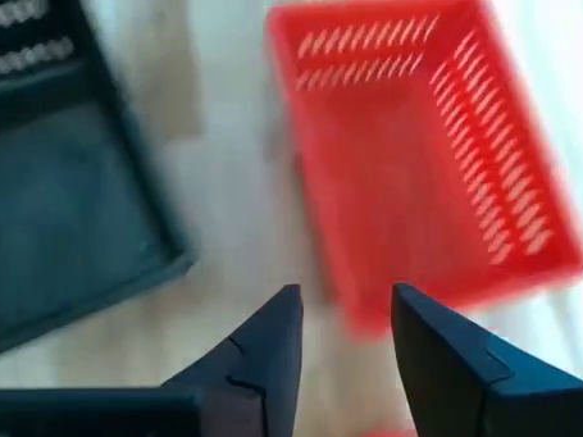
fingertips to the black basket at pixel (10, 217) along approach axis (millimeters) = 101
sideways offset of the black basket at pixel (10, 217) from fingertips (millimeters; count right as positive) = -162
